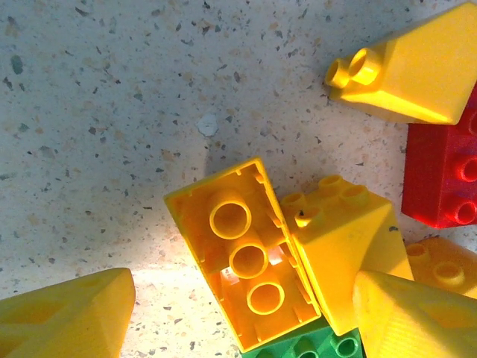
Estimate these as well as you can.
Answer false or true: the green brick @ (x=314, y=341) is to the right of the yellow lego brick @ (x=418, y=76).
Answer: false
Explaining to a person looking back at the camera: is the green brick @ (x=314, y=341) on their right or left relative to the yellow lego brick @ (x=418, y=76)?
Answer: right
